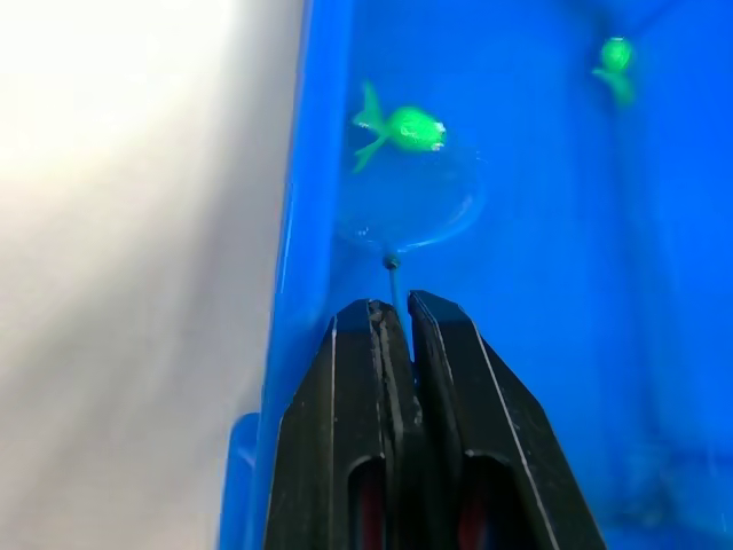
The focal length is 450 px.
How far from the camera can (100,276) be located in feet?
0.44

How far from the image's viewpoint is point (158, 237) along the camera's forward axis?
14.2cm

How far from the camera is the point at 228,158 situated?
0.15m

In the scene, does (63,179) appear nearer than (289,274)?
No

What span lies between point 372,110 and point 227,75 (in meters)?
0.05

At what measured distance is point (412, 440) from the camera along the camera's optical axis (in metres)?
0.06

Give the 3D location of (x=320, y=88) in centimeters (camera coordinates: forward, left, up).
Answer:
(11.2, 1.2, 4.6)

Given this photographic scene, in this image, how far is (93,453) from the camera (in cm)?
12.0

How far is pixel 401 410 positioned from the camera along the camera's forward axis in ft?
0.20

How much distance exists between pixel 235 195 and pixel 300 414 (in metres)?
0.11

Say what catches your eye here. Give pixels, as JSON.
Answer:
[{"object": "net", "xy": [410, 197]}]

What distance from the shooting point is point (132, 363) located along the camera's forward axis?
130 mm

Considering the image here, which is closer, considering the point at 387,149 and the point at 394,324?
the point at 394,324

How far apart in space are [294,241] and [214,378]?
0.221 ft

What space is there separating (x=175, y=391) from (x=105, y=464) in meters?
0.03

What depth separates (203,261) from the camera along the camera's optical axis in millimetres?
144

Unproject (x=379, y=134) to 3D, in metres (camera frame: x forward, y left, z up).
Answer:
(0.156, -0.005, 0.047)
